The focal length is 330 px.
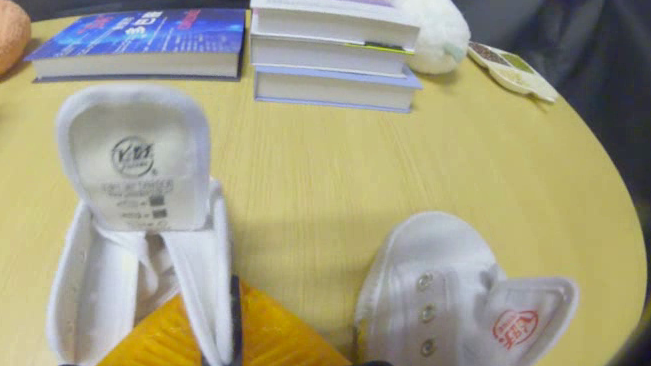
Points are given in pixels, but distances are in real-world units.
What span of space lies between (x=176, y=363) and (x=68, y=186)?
0.639ft

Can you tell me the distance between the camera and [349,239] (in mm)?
211

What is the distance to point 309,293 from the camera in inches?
7.05

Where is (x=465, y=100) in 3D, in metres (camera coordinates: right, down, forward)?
(0.188, -0.113, 0.385)

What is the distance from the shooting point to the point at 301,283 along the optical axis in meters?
0.183

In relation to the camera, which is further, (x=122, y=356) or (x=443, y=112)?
(x=443, y=112)

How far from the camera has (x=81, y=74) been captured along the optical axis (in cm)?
26.7

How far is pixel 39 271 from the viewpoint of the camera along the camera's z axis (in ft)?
0.458

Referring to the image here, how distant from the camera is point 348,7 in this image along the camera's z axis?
0.282 metres

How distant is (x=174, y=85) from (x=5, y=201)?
0.217 metres

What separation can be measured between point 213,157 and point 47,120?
188 millimetres

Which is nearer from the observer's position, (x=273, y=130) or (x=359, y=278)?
(x=359, y=278)

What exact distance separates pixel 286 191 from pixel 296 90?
0.437 ft

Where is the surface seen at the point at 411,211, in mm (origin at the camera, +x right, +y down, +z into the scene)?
(65, 24, 237)

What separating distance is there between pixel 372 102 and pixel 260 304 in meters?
0.265

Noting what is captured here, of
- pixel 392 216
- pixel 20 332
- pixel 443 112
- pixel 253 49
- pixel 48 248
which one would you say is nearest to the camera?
pixel 20 332

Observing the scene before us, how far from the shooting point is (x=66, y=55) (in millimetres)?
254

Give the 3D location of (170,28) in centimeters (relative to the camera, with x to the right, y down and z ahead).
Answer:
(-17.5, -21.7, 32.3)

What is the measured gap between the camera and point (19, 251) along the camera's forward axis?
0.143m

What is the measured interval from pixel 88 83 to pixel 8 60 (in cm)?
16.8

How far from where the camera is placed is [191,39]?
0.304m

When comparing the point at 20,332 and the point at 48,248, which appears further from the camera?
the point at 48,248

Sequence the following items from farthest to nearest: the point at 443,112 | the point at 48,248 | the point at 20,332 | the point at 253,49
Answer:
the point at 443,112 → the point at 253,49 → the point at 48,248 → the point at 20,332
